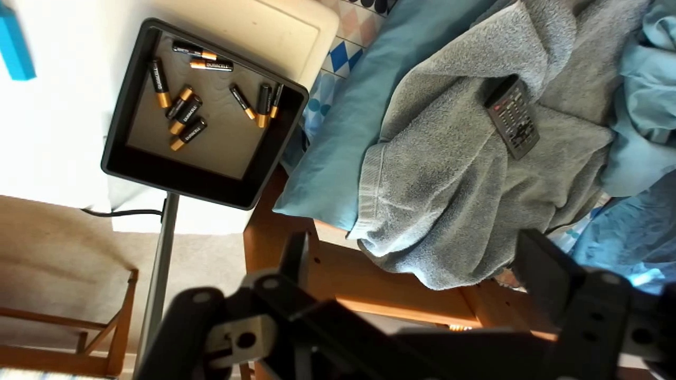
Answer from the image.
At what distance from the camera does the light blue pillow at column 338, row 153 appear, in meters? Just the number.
0.483
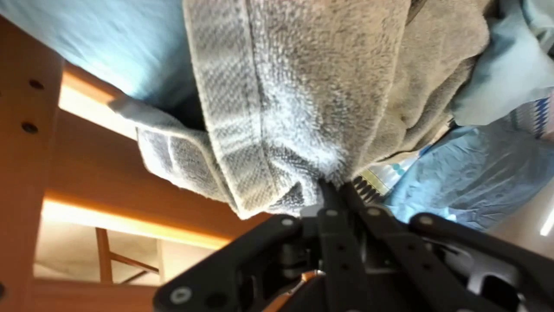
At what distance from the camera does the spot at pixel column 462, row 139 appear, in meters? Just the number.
0.700
